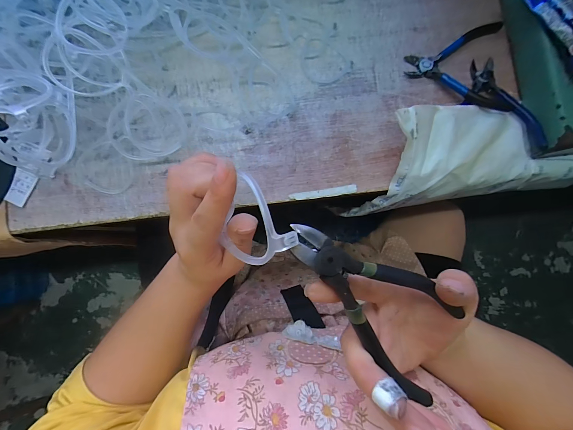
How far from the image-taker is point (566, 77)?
27.0 cm

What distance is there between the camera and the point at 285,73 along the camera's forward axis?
1.046ft

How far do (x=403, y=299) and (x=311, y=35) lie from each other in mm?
316

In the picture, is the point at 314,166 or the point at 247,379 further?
the point at 314,166

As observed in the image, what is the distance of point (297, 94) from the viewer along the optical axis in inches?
12.54

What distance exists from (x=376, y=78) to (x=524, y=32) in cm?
16.5

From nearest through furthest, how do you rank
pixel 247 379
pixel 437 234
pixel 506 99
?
1. pixel 247 379
2. pixel 506 99
3. pixel 437 234

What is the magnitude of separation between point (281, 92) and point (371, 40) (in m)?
0.13

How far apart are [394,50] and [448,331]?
0.31 m

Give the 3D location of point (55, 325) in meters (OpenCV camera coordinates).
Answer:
(-0.910, 0.435, 1.042)

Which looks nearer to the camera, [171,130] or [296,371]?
[296,371]

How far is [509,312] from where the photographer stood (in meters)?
1.03

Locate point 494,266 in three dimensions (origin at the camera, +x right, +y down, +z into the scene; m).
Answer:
(0.822, 0.202, 1.041)

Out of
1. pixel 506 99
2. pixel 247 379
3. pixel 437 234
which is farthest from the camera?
pixel 437 234

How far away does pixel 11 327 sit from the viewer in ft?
3.19

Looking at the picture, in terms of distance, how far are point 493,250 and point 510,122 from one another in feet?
3.11

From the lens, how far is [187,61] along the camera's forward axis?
32.5 centimetres

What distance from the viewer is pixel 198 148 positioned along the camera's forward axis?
0.31m

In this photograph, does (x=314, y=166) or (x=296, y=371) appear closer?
(x=296, y=371)

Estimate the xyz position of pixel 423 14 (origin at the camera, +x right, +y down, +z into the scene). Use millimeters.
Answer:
(169, -248, 326)

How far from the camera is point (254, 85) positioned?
1.046ft

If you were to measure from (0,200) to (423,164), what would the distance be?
486 millimetres

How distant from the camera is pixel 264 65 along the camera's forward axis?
0.32 meters
